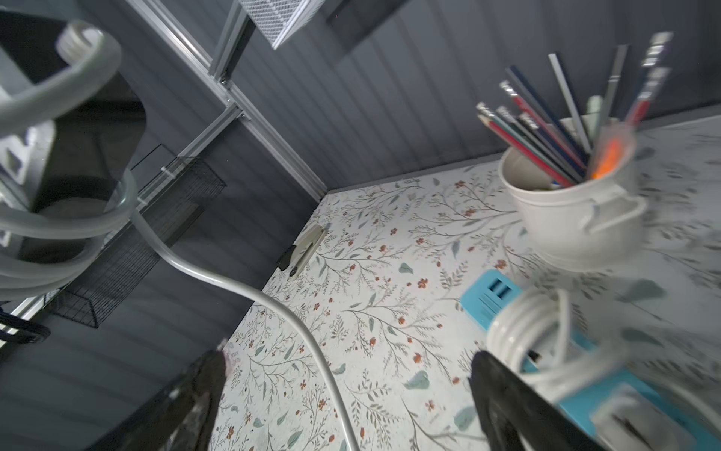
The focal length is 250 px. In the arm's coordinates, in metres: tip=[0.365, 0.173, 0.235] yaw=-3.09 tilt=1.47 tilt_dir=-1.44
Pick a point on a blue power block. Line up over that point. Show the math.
Blue power block: pixel (494, 290)
Where the gripper would land: below the picture
Gap right in the picture ≈ 0.054 m
Gap up in the picture ≈ 0.114 m
Picture right, in the arm's axes = (cos(yaw), sin(yaw)) = (cos(-3.09), sin(-3.09)) = (-0.999, -0.052)
Picture up, in the arm's axes = (-sin(yaw), cos(yaw)) = (0.052, -0.999)
Move = gap right × picture right + gap up × picture up = 0.054 × (-0.999, -0.052) + 0.114 × (0.052, -0.999) = (-0.048, -0.117) m
New position = tip + move = (0.365, 0.173) + (-0.048, -0.117) = (0.317, 0.056) m
Length of the move = √((-0.048)² + (-0.117)²) = 0.126 m
Lined up before the move (within 0.02 m)? 0.126 ≥ 0.02, so no
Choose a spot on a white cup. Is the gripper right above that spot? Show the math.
White cup: pixel (584, 227)
Where the gripper would land: below the picture
Gap right in the picture ≈ 0.140 m
Gap up in the picture ≈ 0.123 m
Picture right, in the arm's axes = (cos(yaw), sin(yaw)) = (cos(-3.09), sin(-3.09)) = (-0.999, -0.052)
Picture up, in the arm's axes = (-sin(yaw), cos(yaw)) = (0.052, -0.999)
Move = gap right × picture right + gap up × picture up = 0.140 × (-0.999, -0.052) + 0.123 × (0.052, -0.999) = (-0.133, -0.130) m
New position = tip + move = (0.365, 0.173) + (-0.133, -0.130) = (0.232, 0.043) m
Length of the move = √((-0.133)² + (-0.130)²) = 0.186 m
Lined up (within 0.02 m)? 0.186 ≥ 0.02, so no
